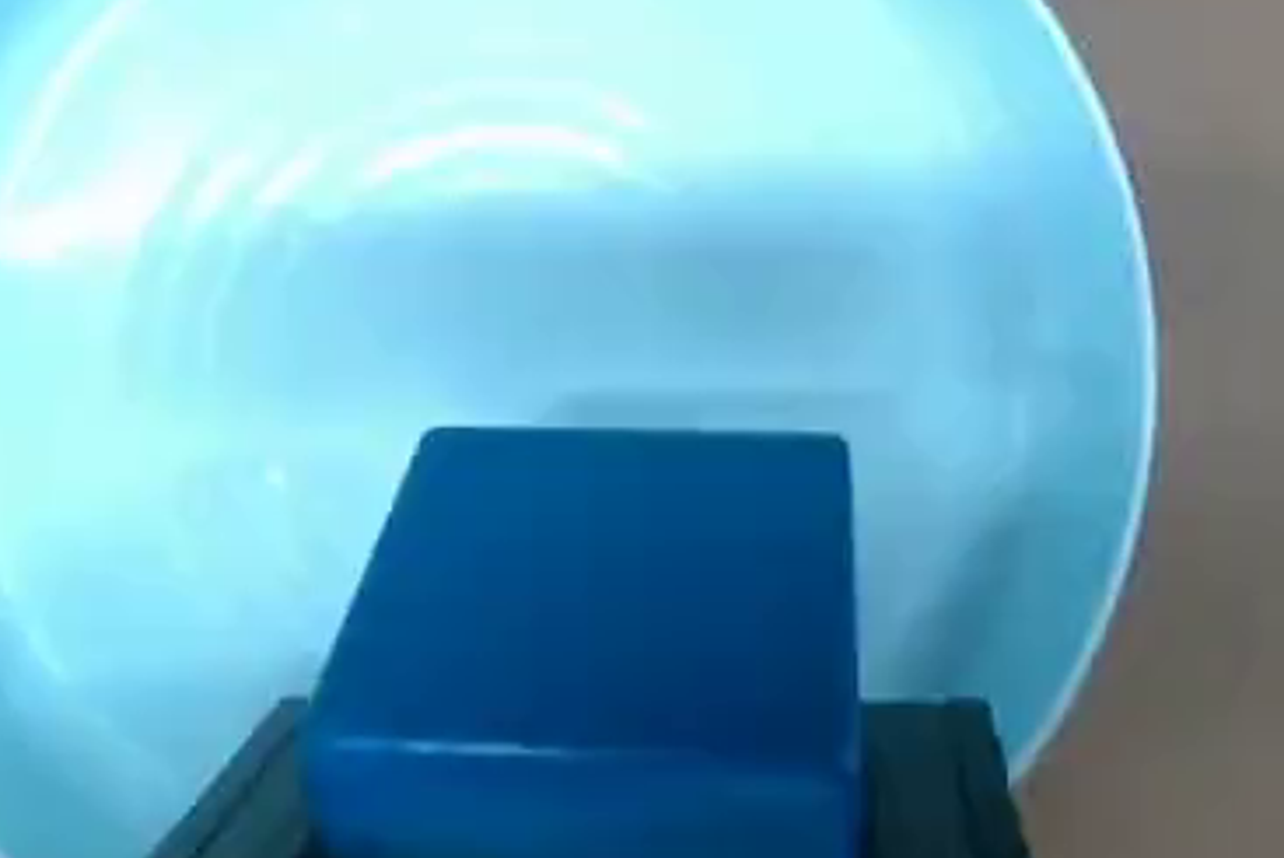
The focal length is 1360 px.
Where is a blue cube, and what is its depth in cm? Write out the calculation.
Position in the image: (596, 740)
Opposite edges: (305, 746), (858, 754)
Size in pixels = √((858 − 305)² + (754 − 746)²) = 553 px
True size ≈ 4.5 cm
Depth = focal length × true size ÷ size in pixels = 1360 × 4.5 ÷ 553 = 11.1 cm
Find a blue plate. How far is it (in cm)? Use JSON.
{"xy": [460, 145], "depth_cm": 19.9}
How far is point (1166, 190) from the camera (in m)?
0.22
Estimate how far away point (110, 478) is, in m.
0.20
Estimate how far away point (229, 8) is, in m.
0.19
